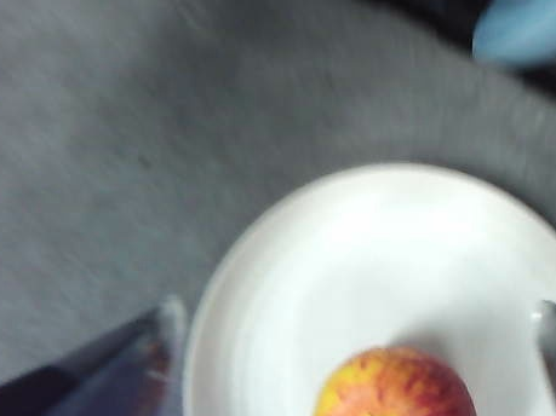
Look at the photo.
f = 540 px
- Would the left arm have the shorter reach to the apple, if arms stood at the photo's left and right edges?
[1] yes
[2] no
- 2
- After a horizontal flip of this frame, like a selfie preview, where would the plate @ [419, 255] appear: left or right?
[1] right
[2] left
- 2
